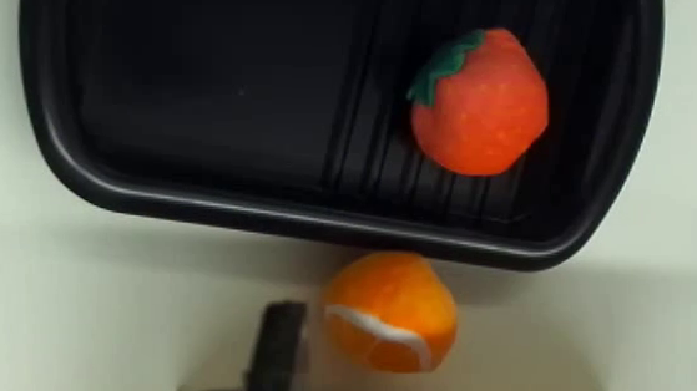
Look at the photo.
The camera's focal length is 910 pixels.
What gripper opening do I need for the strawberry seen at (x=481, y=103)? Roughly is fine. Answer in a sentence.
The strawberry seen at (x=481, y=103) has a width of 55 millimetres.
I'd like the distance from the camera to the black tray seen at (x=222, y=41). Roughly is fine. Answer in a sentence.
The black tray seen at (x=222, y=41) has a depth from the camera of 344 millimetres.
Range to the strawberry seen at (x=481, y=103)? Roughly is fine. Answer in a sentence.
The camera is separated from the strawberry seen at (x=481, y=103) by 343 millimetres.
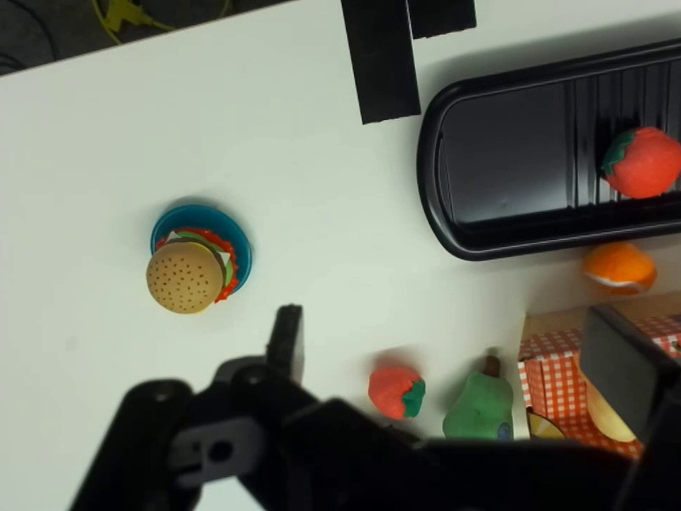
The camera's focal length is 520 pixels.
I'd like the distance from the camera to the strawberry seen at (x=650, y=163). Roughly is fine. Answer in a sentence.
The strawberry seen at (x=650, y=163) has a depth from the camera of 389 millimetres.
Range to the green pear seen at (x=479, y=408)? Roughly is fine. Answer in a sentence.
The camera is separated from the green pear seen at (x=479, y=408) by 499 millimetres.
